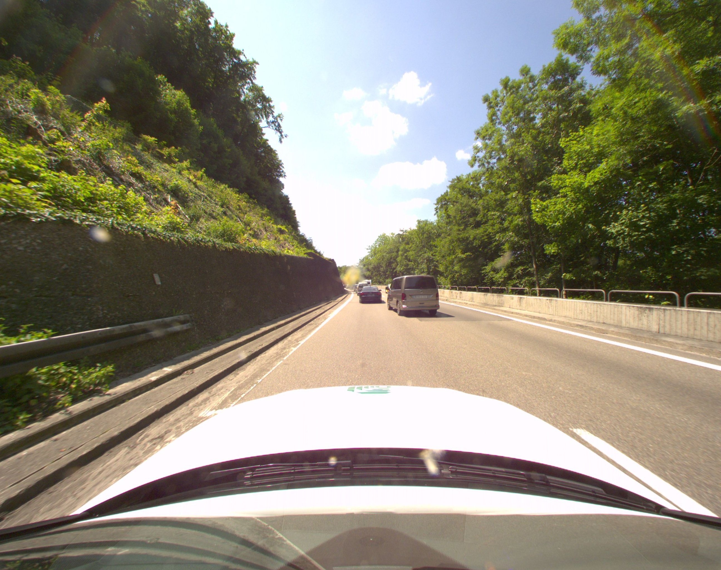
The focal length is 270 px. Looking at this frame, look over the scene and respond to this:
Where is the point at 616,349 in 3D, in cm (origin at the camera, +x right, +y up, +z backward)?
(563, -146, -606)

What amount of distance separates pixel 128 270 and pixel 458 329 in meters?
8.49

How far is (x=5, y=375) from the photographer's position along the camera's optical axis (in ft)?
8.84

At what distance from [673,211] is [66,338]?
17330 mm

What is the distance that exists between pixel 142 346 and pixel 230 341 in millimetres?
1871

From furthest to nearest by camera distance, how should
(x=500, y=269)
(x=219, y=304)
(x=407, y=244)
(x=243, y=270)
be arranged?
(x=407, y=244), (x=500, y=269), (x=243, y=270), (x=219, y=304)

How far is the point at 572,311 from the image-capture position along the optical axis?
10.3 metres

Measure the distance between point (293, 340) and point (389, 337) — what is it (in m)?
2.69

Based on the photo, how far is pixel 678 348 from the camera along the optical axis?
6056 mm

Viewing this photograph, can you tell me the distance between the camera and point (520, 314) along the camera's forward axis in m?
12.5

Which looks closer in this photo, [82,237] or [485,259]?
[82,237]

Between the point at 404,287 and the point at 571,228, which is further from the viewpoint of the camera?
the point at 571,228

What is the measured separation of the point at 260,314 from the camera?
9.45m

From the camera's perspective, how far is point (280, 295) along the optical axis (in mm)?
12201

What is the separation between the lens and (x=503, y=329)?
8754 mm

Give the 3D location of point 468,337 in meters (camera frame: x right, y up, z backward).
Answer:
(2.86, -1.49, -7.47)

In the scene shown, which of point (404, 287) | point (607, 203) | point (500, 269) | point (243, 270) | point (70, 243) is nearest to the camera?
point (70, 243)

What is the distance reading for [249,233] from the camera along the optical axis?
2091cm

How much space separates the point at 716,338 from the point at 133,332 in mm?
11690

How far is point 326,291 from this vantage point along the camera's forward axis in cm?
2541

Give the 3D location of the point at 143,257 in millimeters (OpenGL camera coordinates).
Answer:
(-4230, 494, -5140)

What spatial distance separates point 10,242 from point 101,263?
100cm

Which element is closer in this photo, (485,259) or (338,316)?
(338,316)
